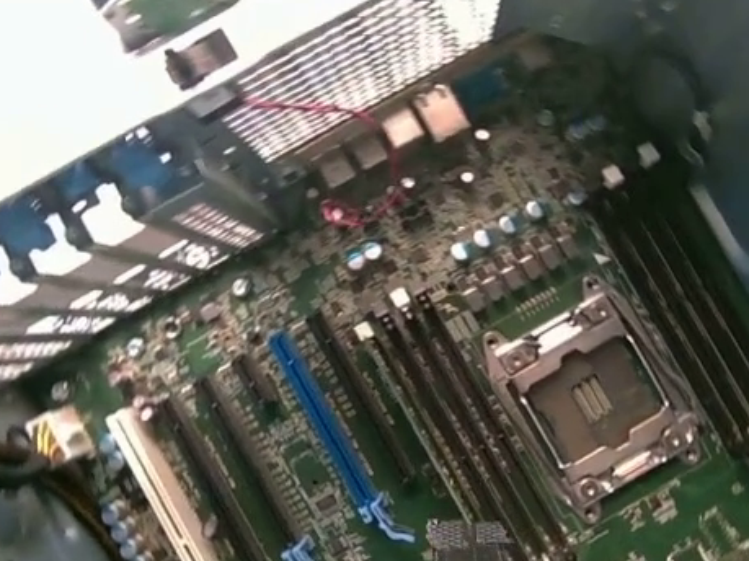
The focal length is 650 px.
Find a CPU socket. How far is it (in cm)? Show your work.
Location: (599, 403)
Edge pixels: (550, 322), (642, 476)
Span in pixels = √((642 - 550)² + (476 - 322)²) = 179 px
Real span ≈ 8.4 cm
Depth = focal length × real span / span in pixels = 650 × 8.4 / 179 = 30.5 cm
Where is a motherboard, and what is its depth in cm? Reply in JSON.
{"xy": [531, 354], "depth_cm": 30.6}
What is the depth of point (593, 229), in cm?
31.3
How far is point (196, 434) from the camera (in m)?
0.306
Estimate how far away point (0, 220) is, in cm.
18.8
